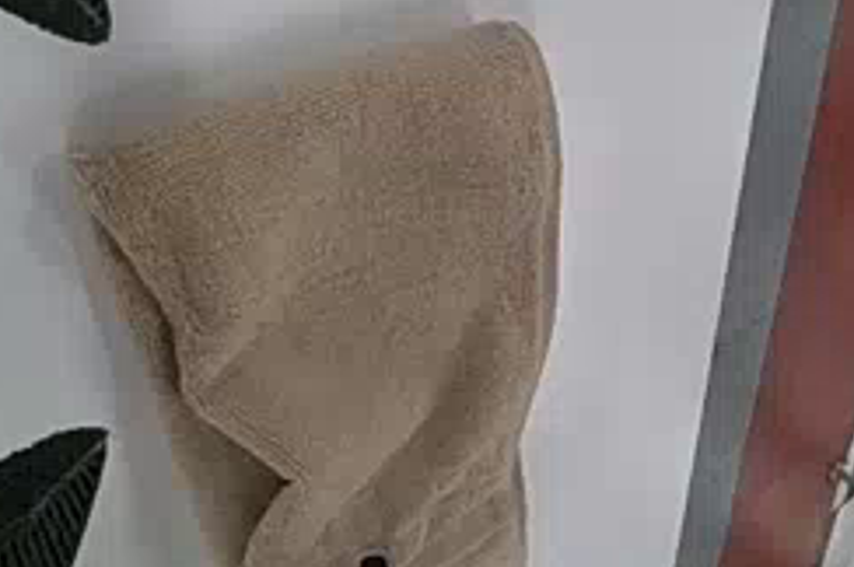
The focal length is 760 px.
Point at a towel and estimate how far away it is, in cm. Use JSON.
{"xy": [330, 218], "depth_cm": 27.9}
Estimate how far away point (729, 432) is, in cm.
238.8
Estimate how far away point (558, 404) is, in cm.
44.0
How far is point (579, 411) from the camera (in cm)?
45.5
